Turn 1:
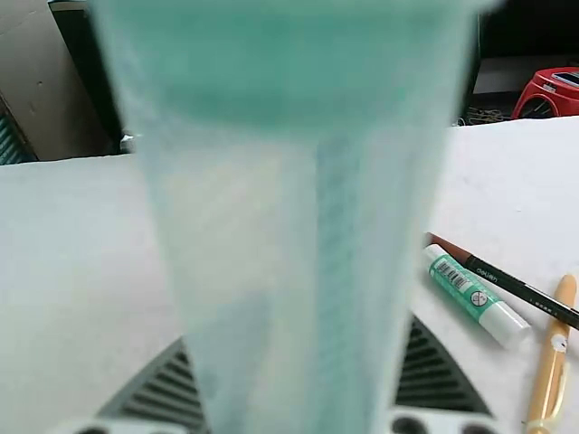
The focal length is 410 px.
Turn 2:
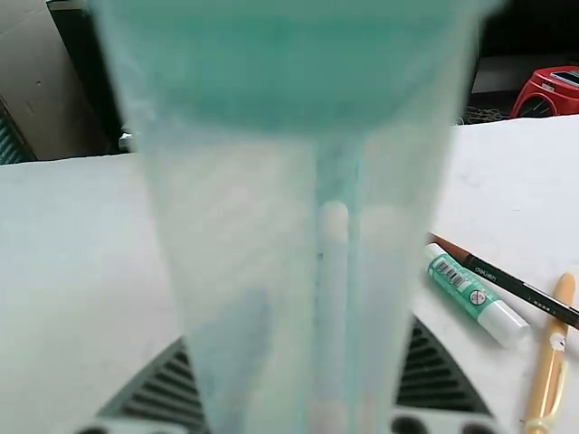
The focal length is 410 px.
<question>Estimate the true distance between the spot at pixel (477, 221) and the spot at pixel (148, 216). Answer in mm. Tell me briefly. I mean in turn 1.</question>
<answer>About 242 millimeters apart.</answer>
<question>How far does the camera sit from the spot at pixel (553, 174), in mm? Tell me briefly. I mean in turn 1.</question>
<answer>About 353 millimeters from the camera.</answer>
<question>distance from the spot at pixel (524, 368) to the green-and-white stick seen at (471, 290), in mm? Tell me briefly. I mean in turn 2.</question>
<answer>Somewhere around 47 millimeters.</answer>
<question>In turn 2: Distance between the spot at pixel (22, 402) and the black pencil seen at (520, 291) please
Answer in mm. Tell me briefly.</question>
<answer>Looks like 277 millimeters.</answer>
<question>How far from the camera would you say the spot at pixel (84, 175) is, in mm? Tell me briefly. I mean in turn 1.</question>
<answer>The camera is 332 millimeters from the spot at pixel (84, 175).</answer>
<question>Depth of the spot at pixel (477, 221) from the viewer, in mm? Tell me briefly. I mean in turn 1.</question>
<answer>About 307 millimeters.</answer>
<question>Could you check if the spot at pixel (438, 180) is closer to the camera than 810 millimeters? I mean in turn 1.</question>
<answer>yes</answer>
